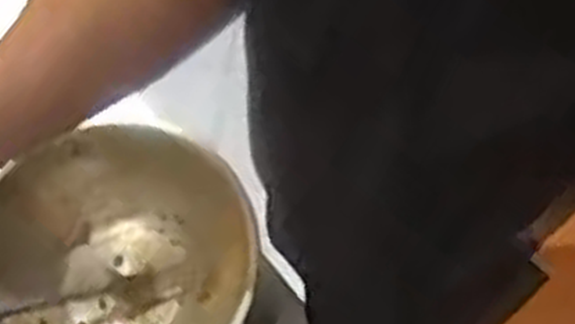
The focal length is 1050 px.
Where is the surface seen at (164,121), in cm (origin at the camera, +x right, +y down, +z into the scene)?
(-9.2, -3.0, 78.6)

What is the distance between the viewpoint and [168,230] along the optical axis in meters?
0.774

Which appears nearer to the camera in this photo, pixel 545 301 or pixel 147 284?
pixel 545 301

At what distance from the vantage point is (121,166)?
77.4cm

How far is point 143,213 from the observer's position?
77.3 centimetres

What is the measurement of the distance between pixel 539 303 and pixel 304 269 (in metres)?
0.225

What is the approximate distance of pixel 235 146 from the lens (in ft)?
2.583

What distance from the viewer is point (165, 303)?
75.9cm

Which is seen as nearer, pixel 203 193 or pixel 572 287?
pixel 572 287

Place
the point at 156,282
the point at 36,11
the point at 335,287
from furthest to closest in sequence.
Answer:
the point at 156,282 → the point at 36,11 → the point at 335,287

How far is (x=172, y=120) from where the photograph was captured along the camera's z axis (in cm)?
78.7

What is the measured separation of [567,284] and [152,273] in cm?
54.3

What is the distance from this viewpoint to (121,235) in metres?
0.776

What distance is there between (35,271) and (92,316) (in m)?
0.052

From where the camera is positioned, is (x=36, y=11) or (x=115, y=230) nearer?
(x=36, y=11)

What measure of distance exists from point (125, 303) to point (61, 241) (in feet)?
0.212

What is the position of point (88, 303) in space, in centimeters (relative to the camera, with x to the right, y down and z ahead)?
(-14.4, 10.2, 75.9)

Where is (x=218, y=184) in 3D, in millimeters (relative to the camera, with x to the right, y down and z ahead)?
(-51, 17, 781)

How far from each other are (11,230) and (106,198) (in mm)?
71

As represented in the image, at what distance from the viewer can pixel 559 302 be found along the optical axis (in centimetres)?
26.6

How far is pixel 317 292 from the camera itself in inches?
19.27

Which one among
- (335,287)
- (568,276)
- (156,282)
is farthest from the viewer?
(156,282)
